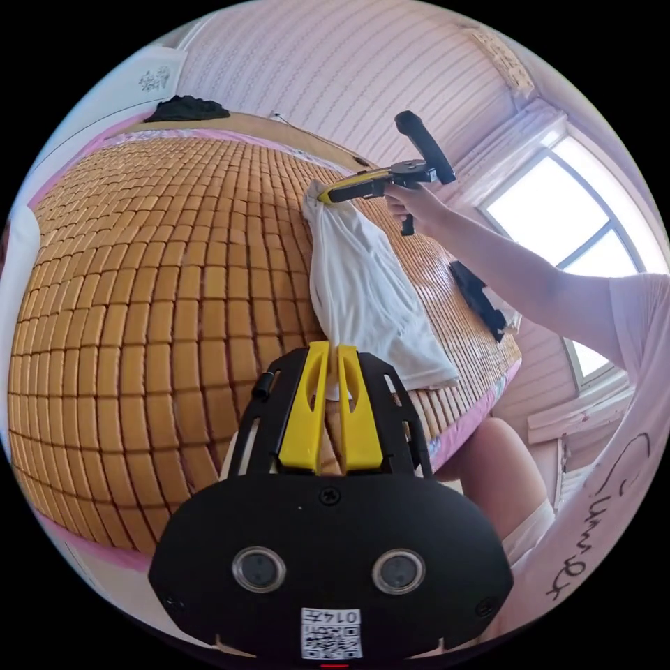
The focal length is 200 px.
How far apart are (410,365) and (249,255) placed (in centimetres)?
24.3

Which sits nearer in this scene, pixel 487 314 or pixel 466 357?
pixel 466 357

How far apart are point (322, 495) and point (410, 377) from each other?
8.70 inches

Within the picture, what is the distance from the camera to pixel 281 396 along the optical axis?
8.2 centimetres

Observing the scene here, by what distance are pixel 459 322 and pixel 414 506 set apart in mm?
518

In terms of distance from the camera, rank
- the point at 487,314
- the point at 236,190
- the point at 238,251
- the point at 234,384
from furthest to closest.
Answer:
the point at 487,314
the point at 236,190
the point at 238,251
the point at 234,384

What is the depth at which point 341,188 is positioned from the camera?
0.257 m

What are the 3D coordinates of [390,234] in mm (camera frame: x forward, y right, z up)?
(486, 145, 298)

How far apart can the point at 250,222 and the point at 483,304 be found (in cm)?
72.3

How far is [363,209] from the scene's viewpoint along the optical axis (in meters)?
0.472

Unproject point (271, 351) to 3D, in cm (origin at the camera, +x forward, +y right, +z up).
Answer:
(17.1, -6.0, -0.8)

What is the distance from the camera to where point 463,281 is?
2.024 ft

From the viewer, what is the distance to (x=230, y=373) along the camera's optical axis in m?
0.145

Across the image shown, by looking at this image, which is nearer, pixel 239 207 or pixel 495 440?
pixel 239 207

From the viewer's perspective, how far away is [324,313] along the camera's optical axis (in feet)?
0.652

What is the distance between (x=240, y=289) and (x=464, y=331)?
1.667 feet

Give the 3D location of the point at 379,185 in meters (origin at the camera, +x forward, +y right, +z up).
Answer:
(0.252, 0.066, 0.250)

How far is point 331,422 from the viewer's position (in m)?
0.169

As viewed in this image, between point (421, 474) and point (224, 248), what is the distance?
25.7cm

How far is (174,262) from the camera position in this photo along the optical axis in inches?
5.86

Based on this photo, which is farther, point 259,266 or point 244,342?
point 259,266

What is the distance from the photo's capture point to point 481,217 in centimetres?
144.2

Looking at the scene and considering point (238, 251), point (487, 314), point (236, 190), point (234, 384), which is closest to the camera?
point (234, 384)
